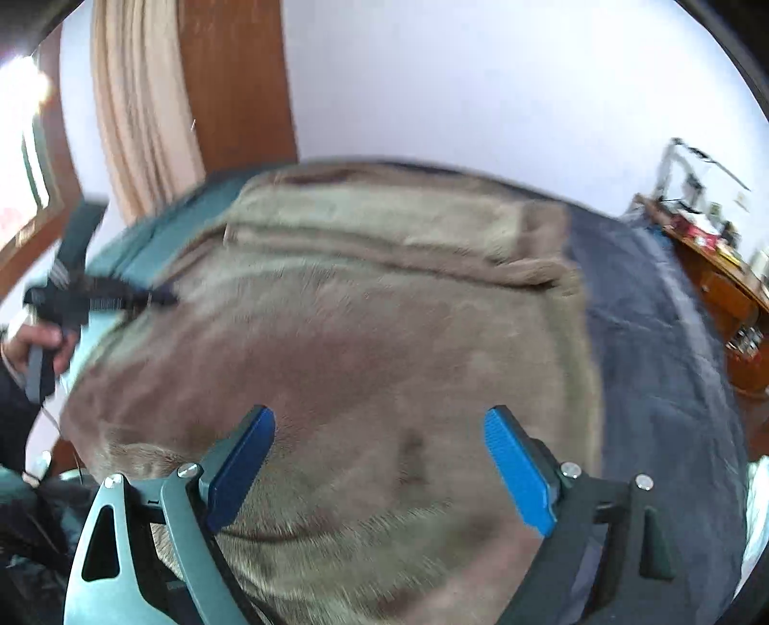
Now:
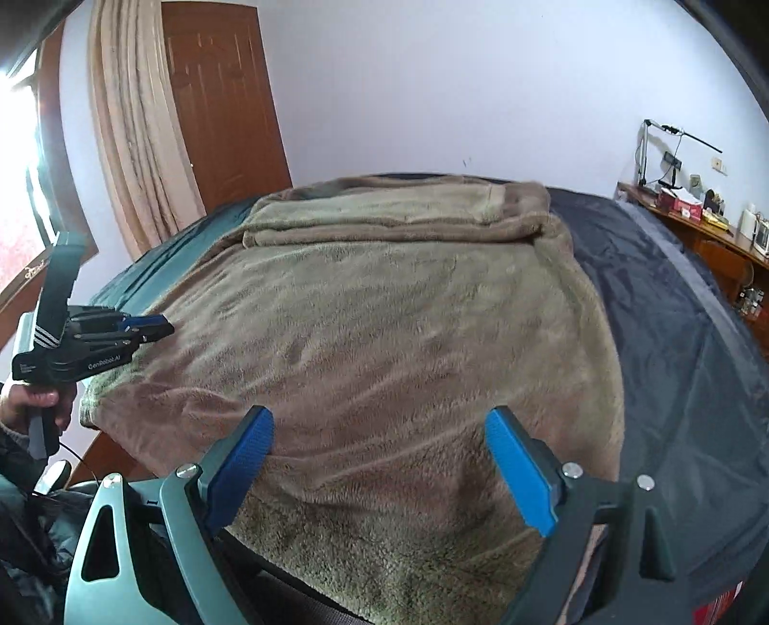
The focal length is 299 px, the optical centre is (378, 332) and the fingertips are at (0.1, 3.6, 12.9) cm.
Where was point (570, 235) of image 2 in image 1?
[585, 294]
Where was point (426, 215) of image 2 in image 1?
[428, 236]
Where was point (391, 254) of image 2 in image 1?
[381, 289]
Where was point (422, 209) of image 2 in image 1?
[425, 227]
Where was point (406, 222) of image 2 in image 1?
[404, 244]
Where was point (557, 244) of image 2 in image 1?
[570, 307]
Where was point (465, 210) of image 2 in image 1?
[473, 236]
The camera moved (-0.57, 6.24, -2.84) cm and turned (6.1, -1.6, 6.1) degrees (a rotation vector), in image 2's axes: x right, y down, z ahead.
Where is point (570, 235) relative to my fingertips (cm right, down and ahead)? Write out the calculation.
Same point in image 1: (585, 294)
Lens distortion: too large to triangulate
Depth by eye ≈ 23.7 cm
Right of the camera ≈ 18.7 cm
Down from the camera ≈ -9.5 cm
From the fingertips = (right, down, depth) - fingertips = (18.7, -9.5, 23.7) - (0.1, 3.6, 12.9) = (18.6, -13.1, 10.8) cm
Would the fingertips close on that exact spot? no
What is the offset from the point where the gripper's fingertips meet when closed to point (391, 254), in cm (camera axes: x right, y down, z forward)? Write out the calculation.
Same point in image 1: (381, 289)
Lens distortion: small
Without the rotation = (381, 289) rotated by (-6.1, 1.6, -6.1) degrees = (386, 321)
Shift in y = 321 - 254 = 67 px
Pixels from centre = 321 - 332 = -11 px
Depth = (focal length * move down - pixels from centre * move ahead) / shift = (299 * 6.24 - (-11) * (-2.84)) / 67 = (1865.76 - 31.24) / 67 = 1834.52 / 67 = 27.4 cm
Right of the camera ≈ 1.2 cm
Down from the camera ≈ -7.4 cm
From the fingertips = (right, down, depth) - fingertips = (1.2, -7.4, 27.4) - (0.1, 3.6, 12.9) = (1.1, -11.0, 14.5) cm
Would the fingertips close on that exact spot? no
